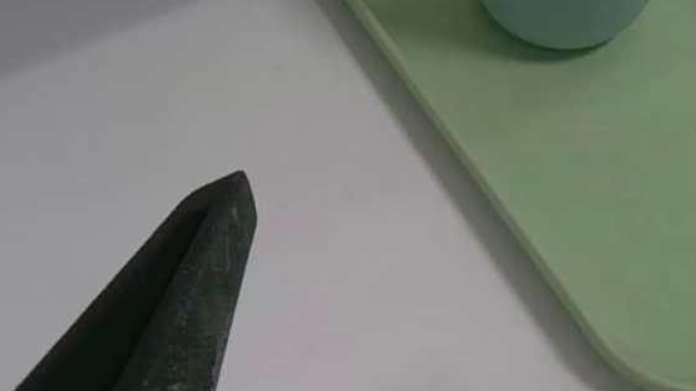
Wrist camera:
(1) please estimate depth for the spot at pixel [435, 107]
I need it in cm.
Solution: 26.4
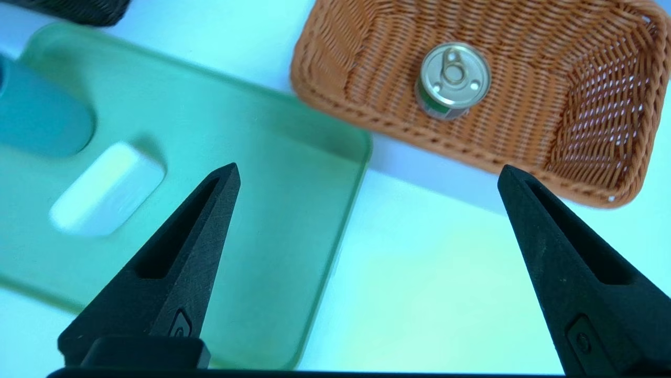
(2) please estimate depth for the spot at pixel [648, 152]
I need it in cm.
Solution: 26.1
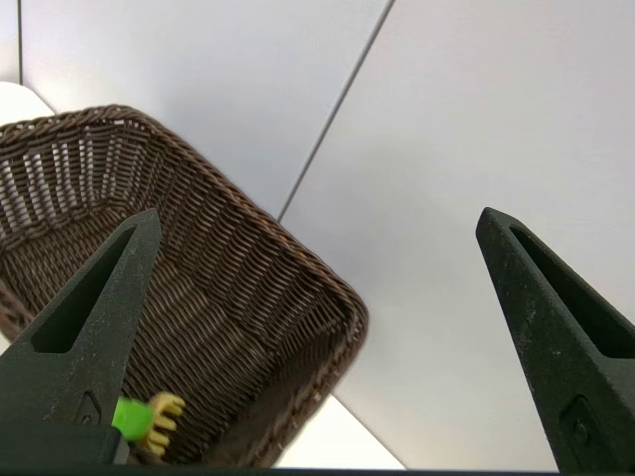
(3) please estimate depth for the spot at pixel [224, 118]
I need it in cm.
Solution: 34.0
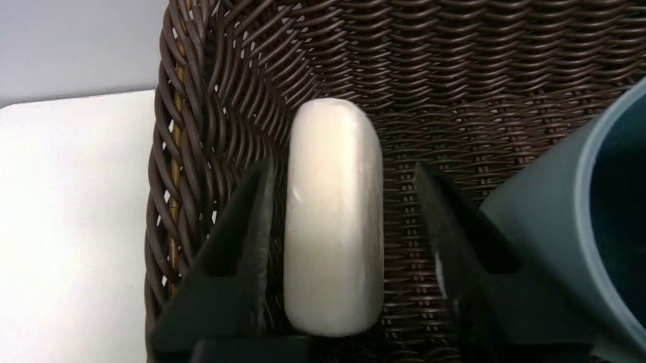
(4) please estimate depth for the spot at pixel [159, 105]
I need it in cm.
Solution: 10.7
